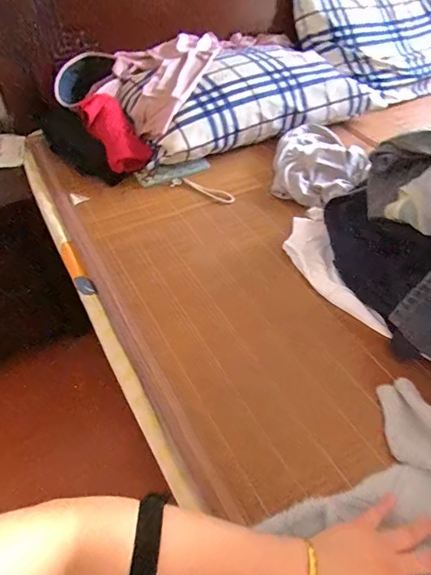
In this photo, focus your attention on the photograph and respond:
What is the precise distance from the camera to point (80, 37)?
1050 millimetres

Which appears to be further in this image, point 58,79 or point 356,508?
point 58,79

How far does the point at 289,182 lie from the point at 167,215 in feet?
0.838

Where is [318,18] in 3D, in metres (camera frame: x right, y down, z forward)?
(0.278, -0.724, 1.104)

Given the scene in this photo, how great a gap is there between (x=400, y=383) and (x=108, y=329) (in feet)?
1.358

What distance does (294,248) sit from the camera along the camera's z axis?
0.724 m

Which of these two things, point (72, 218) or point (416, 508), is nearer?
point (416, 508)

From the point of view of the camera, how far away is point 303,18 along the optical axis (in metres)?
1.121

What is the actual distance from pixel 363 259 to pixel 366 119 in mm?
565

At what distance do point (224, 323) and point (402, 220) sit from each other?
12.52 inches

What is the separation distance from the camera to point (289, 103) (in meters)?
0.925

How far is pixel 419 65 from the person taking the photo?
44.51 inches

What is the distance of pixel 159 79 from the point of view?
913mm

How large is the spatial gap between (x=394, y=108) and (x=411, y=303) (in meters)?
0.724

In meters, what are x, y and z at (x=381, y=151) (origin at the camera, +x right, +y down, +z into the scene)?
(0.290, -0.238, 0.715)

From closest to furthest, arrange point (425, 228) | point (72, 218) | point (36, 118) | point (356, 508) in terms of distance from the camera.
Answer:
point (356, 508)
point (425, 228)
point (72, 218)
point (36, 118)

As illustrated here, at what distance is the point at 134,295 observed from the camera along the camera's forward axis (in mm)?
665

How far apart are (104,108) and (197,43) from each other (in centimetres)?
34.0

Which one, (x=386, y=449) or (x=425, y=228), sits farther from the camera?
(x=425, y=228)

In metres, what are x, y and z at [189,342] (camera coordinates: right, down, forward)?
(-0.038, 0.081, 0.603)

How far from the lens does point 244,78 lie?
0.918 meters

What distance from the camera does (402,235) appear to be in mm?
615

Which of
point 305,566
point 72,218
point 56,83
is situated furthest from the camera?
point 56,83
